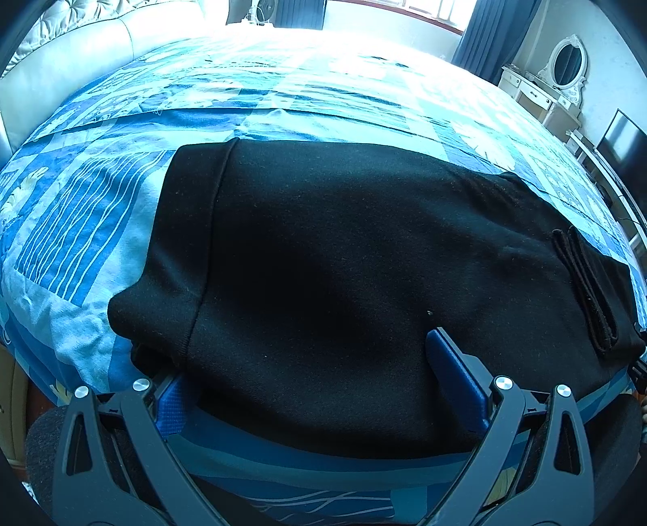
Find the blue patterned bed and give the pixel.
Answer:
[101, 227]

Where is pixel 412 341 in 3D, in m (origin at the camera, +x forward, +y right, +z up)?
(0.106, 0.041, -0.037)

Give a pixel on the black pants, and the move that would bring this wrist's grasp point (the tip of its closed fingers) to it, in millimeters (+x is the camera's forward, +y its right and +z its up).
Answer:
(344, 263), offset (-19, 10, 34)

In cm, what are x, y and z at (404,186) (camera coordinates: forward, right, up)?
(13.7, 4.8, 4.4)

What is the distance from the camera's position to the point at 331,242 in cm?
11.4

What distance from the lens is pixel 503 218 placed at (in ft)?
0.525

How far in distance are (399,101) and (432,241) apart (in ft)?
1.035

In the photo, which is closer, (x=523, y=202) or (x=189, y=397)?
(x=189, y=397)

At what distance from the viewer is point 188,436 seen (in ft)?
0.274

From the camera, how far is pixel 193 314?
0.308ft

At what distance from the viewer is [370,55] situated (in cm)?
56.0

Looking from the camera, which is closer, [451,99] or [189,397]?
[189,397]

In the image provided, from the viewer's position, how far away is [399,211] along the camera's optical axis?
0.129 meters

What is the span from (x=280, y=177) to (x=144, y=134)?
22.4cm

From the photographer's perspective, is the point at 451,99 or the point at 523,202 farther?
the point at 451,99

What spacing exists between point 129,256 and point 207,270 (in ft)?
0.248

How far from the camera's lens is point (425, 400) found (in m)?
0.093

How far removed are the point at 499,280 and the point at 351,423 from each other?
0.121 meters

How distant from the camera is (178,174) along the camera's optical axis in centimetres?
12.4
